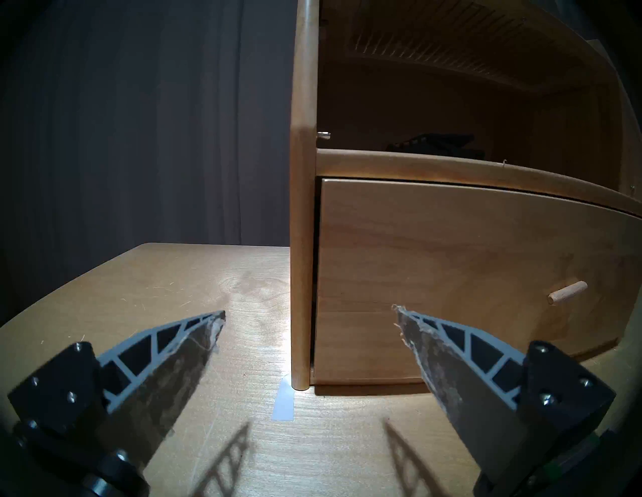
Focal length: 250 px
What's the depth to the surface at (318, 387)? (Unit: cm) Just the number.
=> 18.6
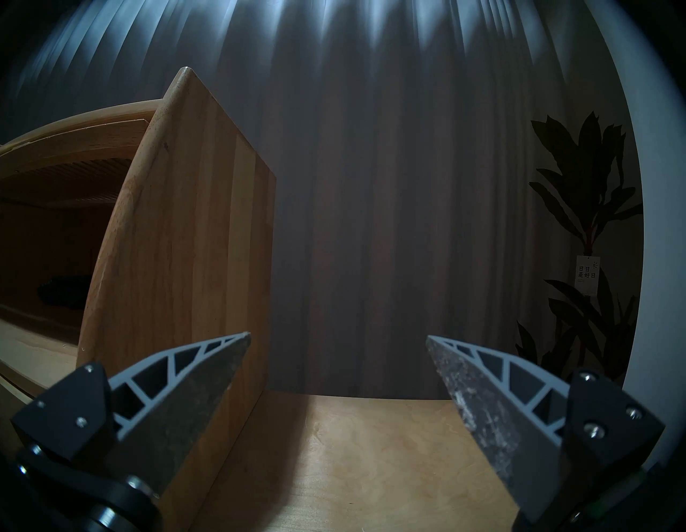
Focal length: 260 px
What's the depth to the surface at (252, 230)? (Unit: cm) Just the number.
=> 32.5
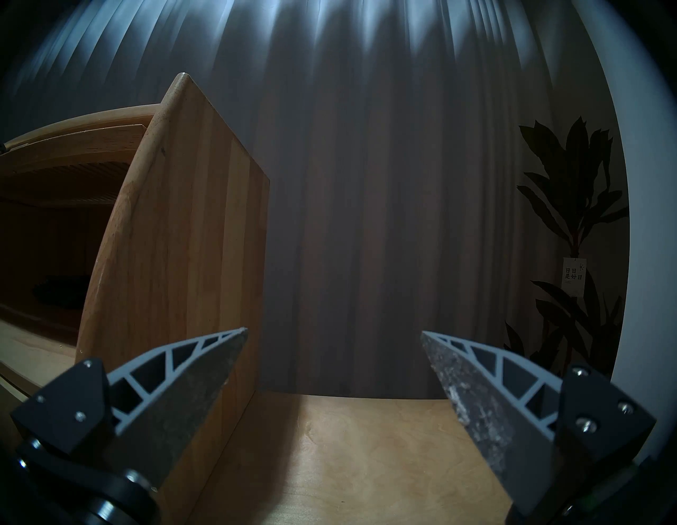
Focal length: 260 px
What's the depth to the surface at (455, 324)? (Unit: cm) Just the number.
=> 99.0
